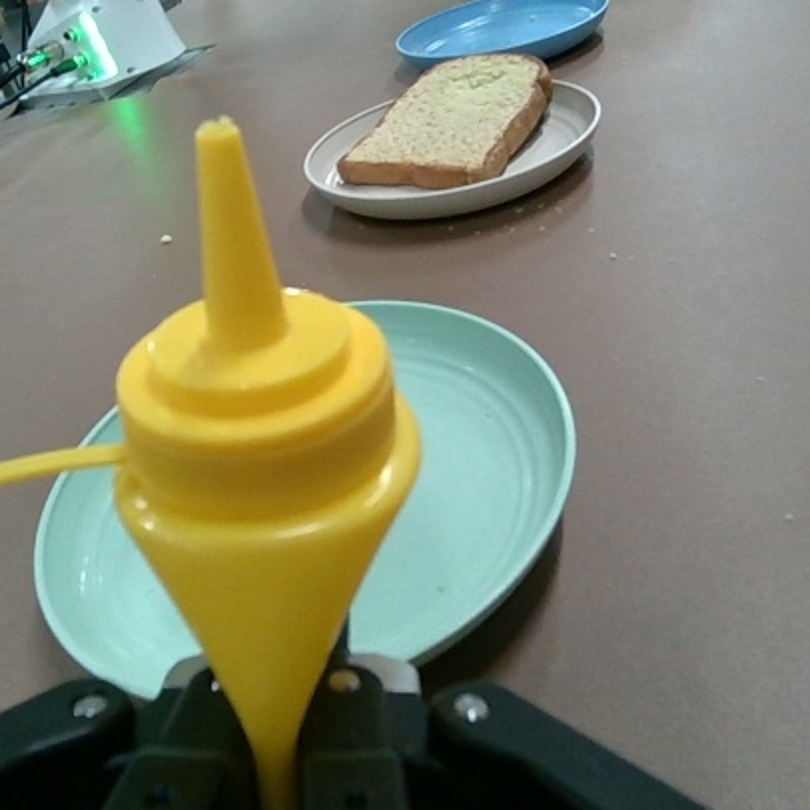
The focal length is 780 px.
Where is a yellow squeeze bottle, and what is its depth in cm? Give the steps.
Pixel: (272, 449)
Endpoints: (125, 429), (394, 518)
Size in the image = sqrt((394 - 125)**2 + (518 - 429)**2) = 283 px
True size ~ 3.5 cm
Distance = focal length * true size / size in the image = 780 * 3.5 / 283 = 9.6 cm
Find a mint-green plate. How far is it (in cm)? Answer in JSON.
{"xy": [481, 511], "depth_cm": 26.4}
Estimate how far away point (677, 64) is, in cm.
59.4
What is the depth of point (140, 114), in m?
0.845
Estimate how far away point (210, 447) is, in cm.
8.8
